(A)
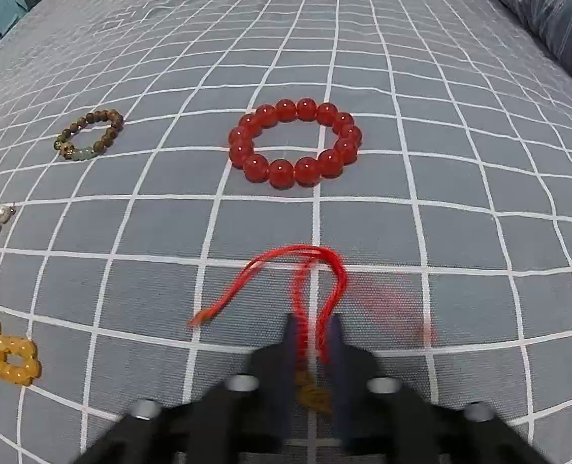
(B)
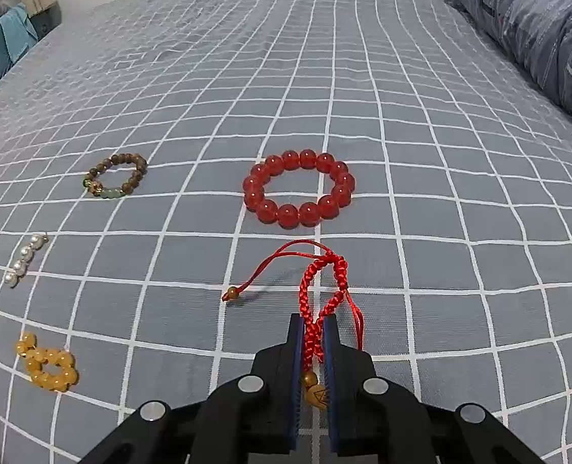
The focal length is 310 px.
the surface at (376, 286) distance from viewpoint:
16.4cm
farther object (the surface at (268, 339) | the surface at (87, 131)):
the surface at (87, 131)
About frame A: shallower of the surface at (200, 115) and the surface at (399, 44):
the surface at (200, 115)
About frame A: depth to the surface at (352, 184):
15.7cm
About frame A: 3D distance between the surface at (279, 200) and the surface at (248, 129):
5.4cm
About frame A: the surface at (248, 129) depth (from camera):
17.8cm
